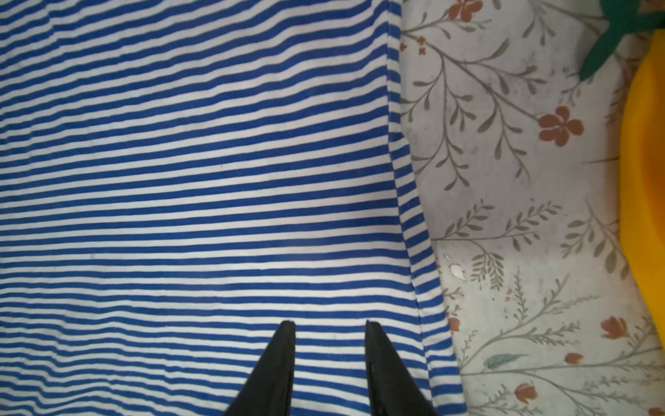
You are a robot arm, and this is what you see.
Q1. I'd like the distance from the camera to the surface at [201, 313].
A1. 18.3 centimetres

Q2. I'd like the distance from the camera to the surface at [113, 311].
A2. 20.3 centimetres

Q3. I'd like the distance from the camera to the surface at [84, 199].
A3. 19.3 centimetres

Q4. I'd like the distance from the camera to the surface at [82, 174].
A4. 19.0 centimetres

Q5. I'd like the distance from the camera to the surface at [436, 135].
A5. 13.2 centimetres

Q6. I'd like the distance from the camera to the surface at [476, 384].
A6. 14.5 centimetres

